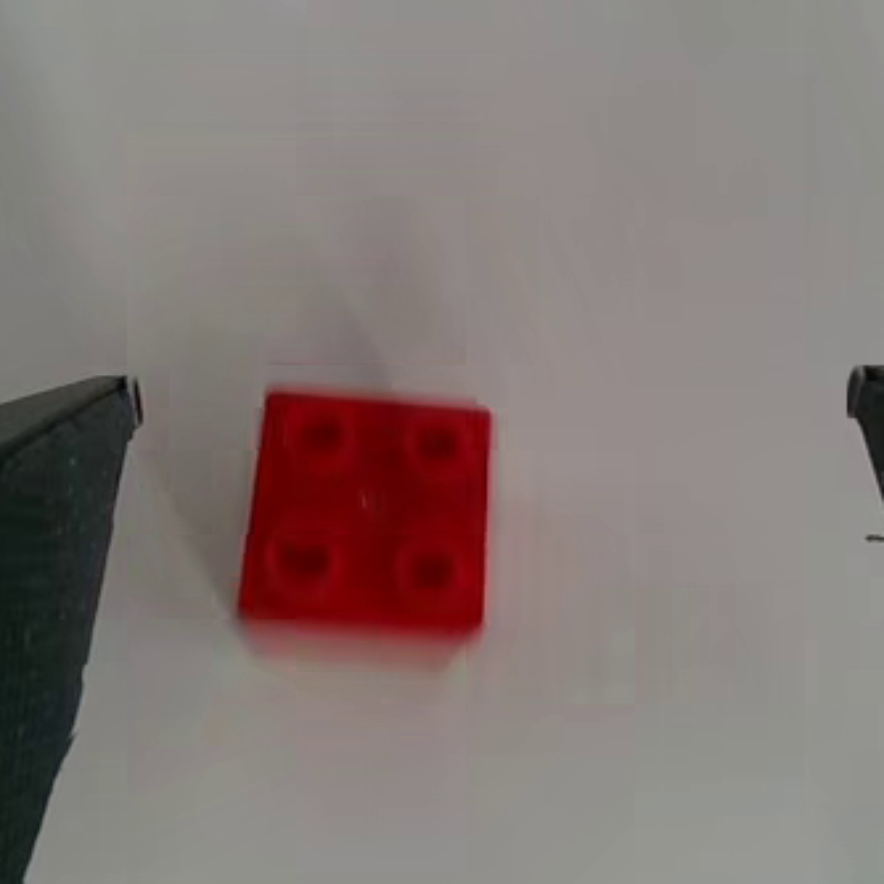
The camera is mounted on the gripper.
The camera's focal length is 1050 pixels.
| true width of the red cube (m) | 0.031 |
| the red cube depth estimate (m) | 0.132 |
